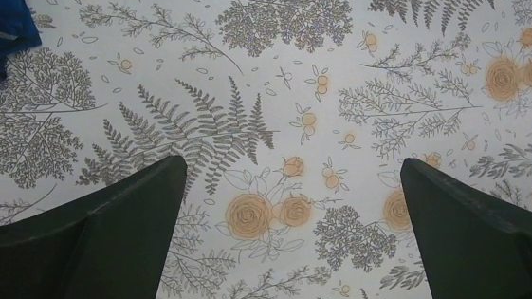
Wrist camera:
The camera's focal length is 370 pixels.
Give me the side offset to the cloth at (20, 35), measured from the fingertips.
Answer: Left by 0.195 m
In the approach direction, what's the distance between the fingertips and the cloth?
Answer: 0.130 m
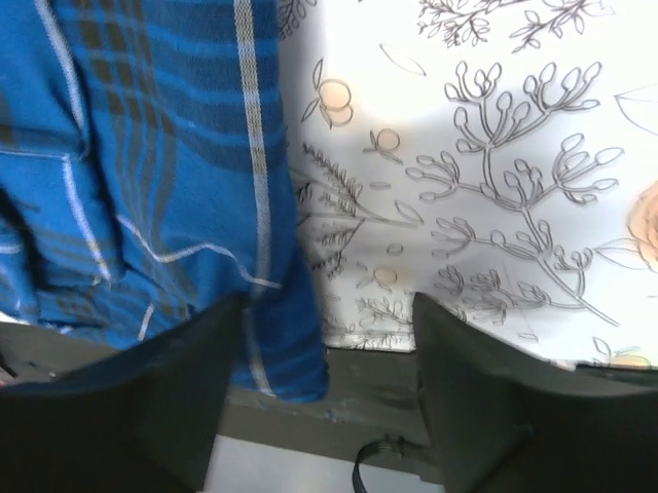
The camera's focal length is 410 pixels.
Give me the side offset to the plaid cloth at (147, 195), measured from the fingertips.
Answer: Left by 0.063 m
In the approach direction, what's the distance between the fingertips and the plaid cloth?
Answer: 0.024 m
